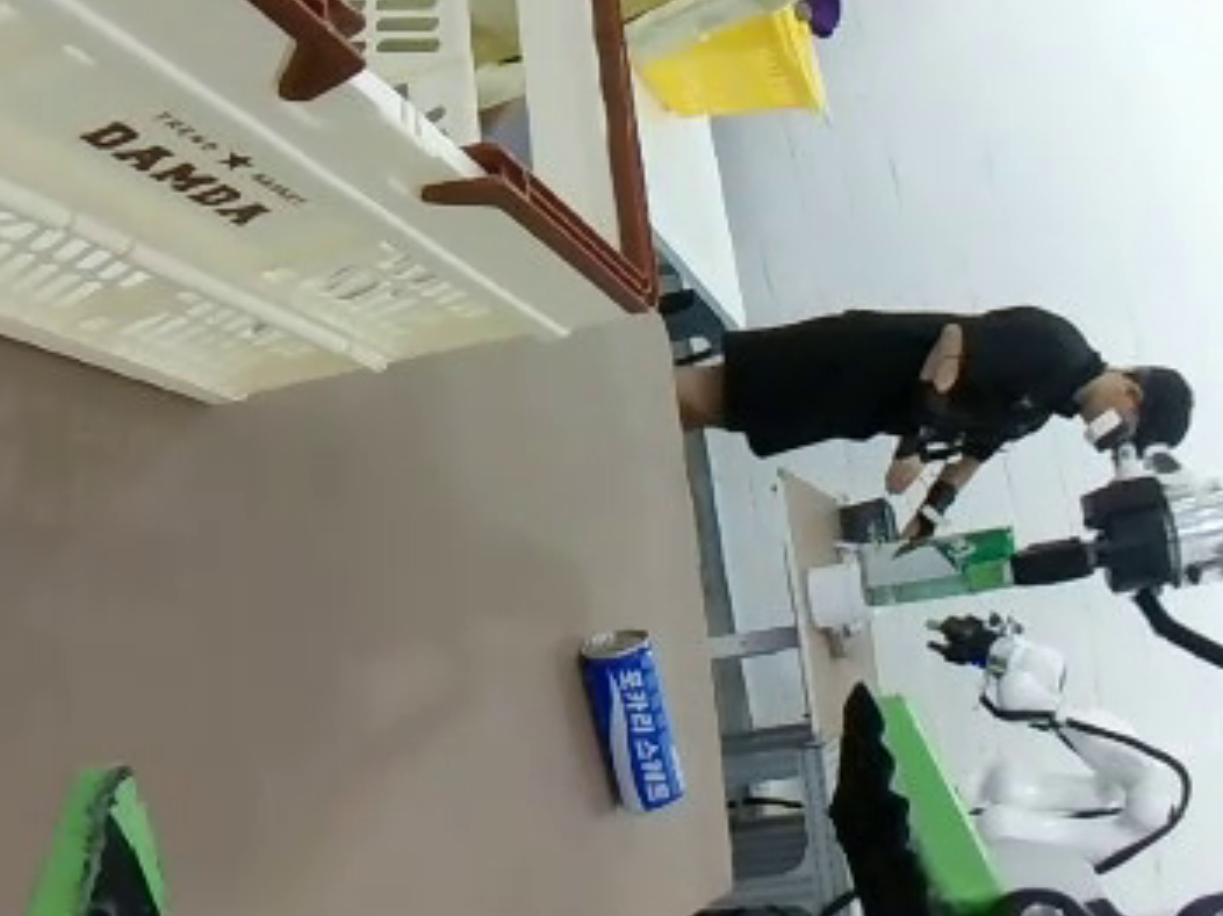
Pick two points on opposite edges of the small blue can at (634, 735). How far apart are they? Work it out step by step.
True size ≈ 13.6 cm
Opposite edges: (611, 635), (652, 808)
Size in pixels = √((652 − 611)² + (808 − 635)²) = 178 px
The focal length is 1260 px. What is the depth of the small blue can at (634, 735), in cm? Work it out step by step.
Depth = focal length × true size ÷ size in pixels = 1260 × 13.6 ÷ 178 = 96.3 cm
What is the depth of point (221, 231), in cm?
36.8
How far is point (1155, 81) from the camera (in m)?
4.241
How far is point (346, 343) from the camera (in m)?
0.481
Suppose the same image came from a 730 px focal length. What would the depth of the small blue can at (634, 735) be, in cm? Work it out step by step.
Depth = focal length × true size ÷ size in pixels = 730 × 13.6 ÷ 178 = 55.8 cm
